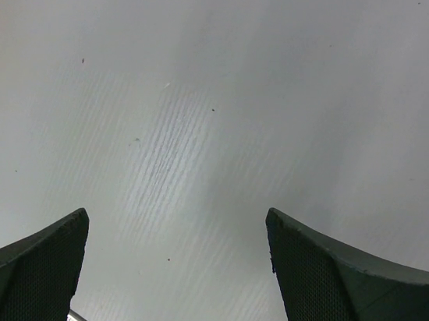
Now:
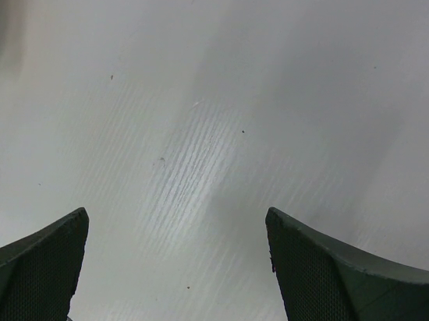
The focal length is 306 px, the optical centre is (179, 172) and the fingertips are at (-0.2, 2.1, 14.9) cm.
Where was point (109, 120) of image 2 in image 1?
[83, 103]
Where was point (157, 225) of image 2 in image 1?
[136, 203]
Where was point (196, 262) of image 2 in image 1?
[175, 235]
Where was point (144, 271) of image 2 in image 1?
[126, 248]
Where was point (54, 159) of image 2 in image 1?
[29, 145]
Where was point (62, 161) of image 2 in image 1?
[37, 147]
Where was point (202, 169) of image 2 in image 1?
[176, 147]
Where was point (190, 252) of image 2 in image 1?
[169, 226]
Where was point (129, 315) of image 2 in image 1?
[114, 289]
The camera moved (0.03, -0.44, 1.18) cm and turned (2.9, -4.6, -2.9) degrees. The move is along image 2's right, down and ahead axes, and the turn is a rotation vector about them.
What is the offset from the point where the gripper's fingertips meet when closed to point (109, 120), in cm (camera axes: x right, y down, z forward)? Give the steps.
Match in image 1: (83, 103)
Lens distortion: small
Corrected for the turn = (83, 103) rotated by (-2.9, 4.6, 2.9) degrees = (113, 116)
Disparity in x = 113 - 109 = 4 px, too small to triangulate
Depth by eye ≈ 25.3 cm
Right of the camera = (x - centre x) × depth / focal length = (109 - 179) × 25.3 / 306 = -5.8 cm
Down from the camera = (y - centre y) × depth / focal length = (120 - 172) × 25.3 / 306 = -4.3 cm
Offset = (right, down, depth) - fingertips = (-5.8, -4.3, 25.3) - (-0.2, 2.1, 14.9) = (-5.6, -6.4, 10.4) cm
Would the fingertips close on that exact spot? no
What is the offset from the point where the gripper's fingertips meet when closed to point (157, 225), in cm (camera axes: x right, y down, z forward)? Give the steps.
Match in image 1: (136, 203)
Lens distortion: small
Corrected for the turn = (136, 203) rotated by (-2.9, 4.6, 2.9) degrees = (159, 217)
Disparity in y = 217 - 225 = -8 px, too small to triangulate
Depth by eye ≈ 23.5 cm
Right of the camera = (x - centre x) × depth / focal length = (157 - 179) × 23.5 / 306 = -1.7 cm
Down from the camera = (y - centre y) × depth / focal length = (225 - 172) × 23.5 / 306 = 4.1 cm
Offset = (right, down, depth) - fingertips = (-1.7, 4.1, 23.5) - (-0.2, 2.1, 14.9) = (-1.5, 2.0, 8.6) cm
Would the fingertips close on that exact spot? no
